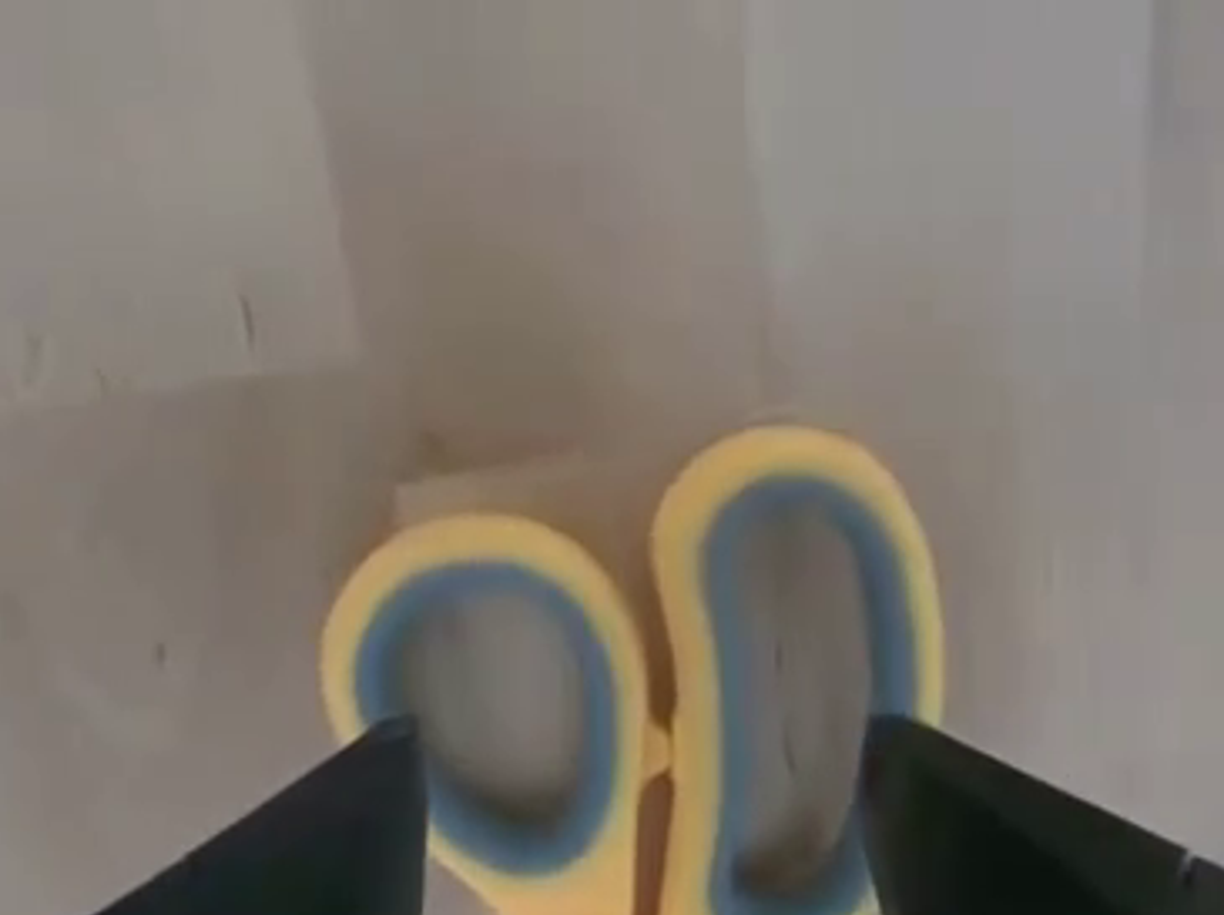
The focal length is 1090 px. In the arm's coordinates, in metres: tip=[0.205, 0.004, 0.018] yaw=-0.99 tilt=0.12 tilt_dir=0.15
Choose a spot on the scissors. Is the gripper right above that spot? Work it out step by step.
Scissors: pixel (632, 755)
Spot straight below the gripper: (601, 692)
Offset right in the picture ~ 0.004 m
Offset up in the picture ~ -0.007 m
Picture right, in the arm's axes = (cos(yaw), sin(yaw)) = (cos(-0.99), sin(-0.99)) = (0.549, -0.836)
Picture up, in the arm's axes = (-sin(yaw), cos(yaw)) = (0.836, 0.549)
Move = offset right * picture right + offset up * picture up = 0.004 * (0.549, -0.836) + (-0.007) * (0.836, 0.549) = (-0.004, -0.007) m
Goal = tip + move = (0.205, 0.004) + (-0.004, -0.007) = (0.201, -0.003) m
Distance to move = sqrt((-0.004)**2 + (-0.007)**2) = 0.008 m
Lined up (within 0.02 m)? 0.008 < 0.02, so yes
